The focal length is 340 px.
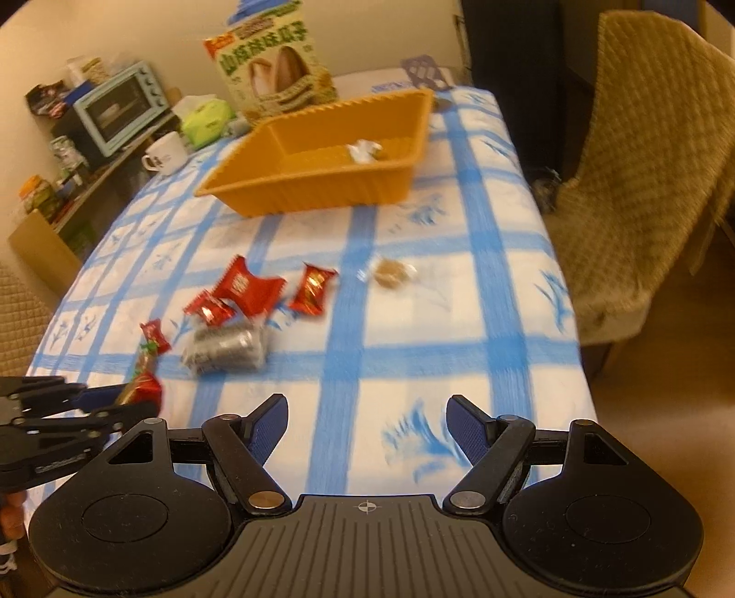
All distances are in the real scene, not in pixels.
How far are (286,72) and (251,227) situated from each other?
0.379m

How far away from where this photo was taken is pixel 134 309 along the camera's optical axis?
0.368 meters

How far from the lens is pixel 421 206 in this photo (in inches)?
13.25

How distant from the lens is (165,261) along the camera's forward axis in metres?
0.414

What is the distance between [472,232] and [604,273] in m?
0.508

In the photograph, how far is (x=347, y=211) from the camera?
0.363 metres

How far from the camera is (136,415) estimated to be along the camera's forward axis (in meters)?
0.191

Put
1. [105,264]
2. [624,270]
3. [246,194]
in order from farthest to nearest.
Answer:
[624,270]
[105,264]
[246,194]

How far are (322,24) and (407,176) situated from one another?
3.638 ft

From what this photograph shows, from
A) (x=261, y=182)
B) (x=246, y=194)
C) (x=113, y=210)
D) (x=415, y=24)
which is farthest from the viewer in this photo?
(x=113, y=210)

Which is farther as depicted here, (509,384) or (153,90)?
(153,90)

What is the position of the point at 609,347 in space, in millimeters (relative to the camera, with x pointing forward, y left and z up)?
(751, -648, -80)

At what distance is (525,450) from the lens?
0.074 metres

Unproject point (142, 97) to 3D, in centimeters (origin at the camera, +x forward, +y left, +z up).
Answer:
(103.3, 98.6, 96.6)

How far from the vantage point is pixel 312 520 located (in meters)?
0.052

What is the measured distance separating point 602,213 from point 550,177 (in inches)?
6.76

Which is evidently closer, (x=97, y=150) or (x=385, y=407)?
(x=385, y=407)

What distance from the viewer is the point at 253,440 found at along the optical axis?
9.4 centimetres

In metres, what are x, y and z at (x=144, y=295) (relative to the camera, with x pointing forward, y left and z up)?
(0.380, 0.289, 0.030)

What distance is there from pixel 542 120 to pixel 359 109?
738 millimetres

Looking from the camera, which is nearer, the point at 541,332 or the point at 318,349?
the point at 541,332

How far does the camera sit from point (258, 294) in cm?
29.1

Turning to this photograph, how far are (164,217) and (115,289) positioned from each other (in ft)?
0.524
